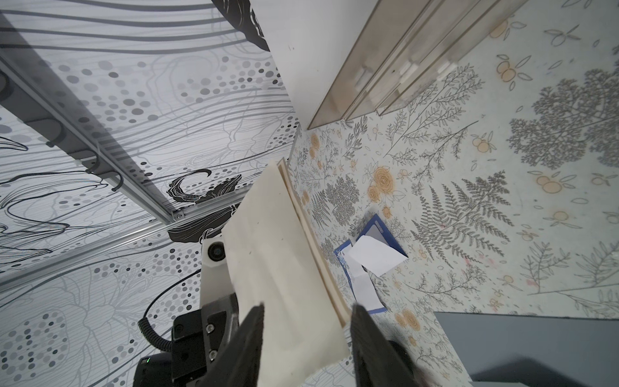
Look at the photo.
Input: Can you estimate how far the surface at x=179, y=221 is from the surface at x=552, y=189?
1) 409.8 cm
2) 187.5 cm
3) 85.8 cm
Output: 3
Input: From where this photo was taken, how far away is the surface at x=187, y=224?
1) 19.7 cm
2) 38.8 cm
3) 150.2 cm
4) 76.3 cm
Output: 4
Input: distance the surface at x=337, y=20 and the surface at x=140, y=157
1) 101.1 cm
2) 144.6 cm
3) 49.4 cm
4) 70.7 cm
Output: 3
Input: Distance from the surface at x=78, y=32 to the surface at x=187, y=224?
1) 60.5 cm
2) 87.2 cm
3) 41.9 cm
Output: 1
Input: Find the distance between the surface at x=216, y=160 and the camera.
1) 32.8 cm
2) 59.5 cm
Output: 2
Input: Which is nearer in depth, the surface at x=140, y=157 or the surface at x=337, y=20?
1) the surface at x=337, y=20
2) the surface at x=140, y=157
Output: 1
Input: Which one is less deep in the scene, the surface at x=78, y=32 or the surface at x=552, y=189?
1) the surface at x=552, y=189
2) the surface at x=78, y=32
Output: 1
